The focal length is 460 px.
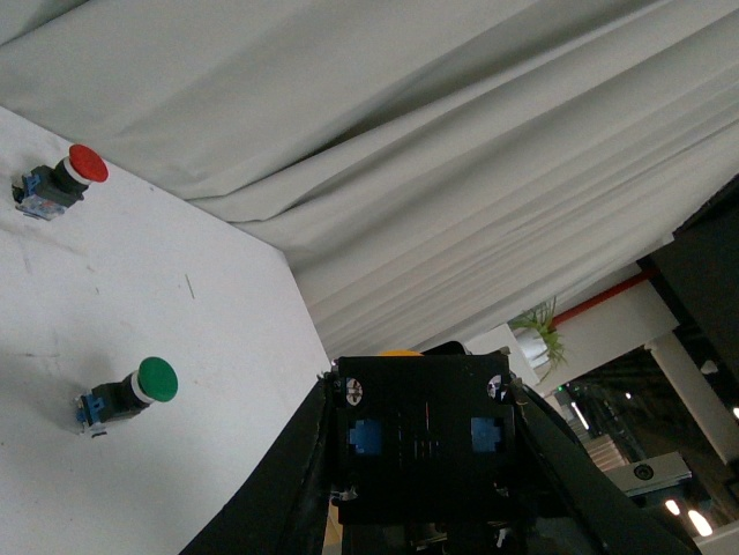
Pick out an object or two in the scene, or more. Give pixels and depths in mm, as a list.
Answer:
- block (422, 445): 82 mm

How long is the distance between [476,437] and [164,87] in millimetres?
528

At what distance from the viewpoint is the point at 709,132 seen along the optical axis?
4.031ft

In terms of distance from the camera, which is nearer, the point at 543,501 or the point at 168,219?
the point at 543,501

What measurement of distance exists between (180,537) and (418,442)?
1.341 ft

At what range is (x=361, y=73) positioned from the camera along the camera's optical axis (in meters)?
0.585

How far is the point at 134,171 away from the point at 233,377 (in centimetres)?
29.9

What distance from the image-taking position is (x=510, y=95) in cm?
75.1

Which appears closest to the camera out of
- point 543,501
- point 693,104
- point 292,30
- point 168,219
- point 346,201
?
point 543,501

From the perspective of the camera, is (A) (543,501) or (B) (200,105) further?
(B) (200,105)

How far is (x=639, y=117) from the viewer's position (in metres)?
0.892

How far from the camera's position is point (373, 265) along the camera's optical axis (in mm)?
1043

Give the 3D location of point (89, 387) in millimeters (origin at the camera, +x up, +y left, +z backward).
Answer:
(-88, 239, -388)

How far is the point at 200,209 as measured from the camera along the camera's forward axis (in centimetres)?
75.9

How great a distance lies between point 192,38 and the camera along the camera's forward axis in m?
0.448

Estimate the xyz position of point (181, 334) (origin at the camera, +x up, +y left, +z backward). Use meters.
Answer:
(-0.060, 0.224, -0.546)

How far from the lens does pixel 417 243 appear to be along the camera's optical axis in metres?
1.014

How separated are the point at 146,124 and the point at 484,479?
0.572 metres
